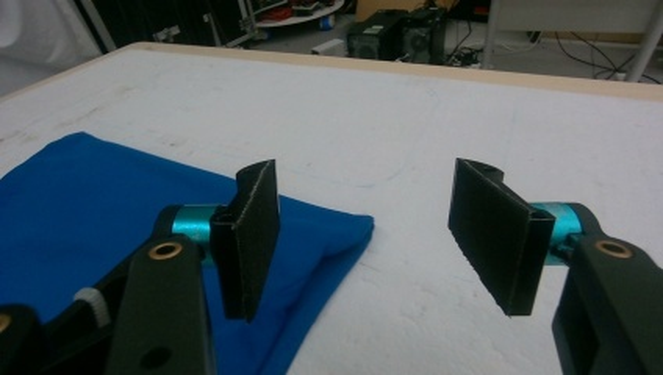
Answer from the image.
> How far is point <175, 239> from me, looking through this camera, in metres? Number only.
0.072
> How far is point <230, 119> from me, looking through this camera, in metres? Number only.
0.370
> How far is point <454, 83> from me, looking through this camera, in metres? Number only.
0.370
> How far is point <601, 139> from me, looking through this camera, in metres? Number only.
0.268
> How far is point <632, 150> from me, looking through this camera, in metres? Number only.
0.254
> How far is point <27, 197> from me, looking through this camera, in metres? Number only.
0.291
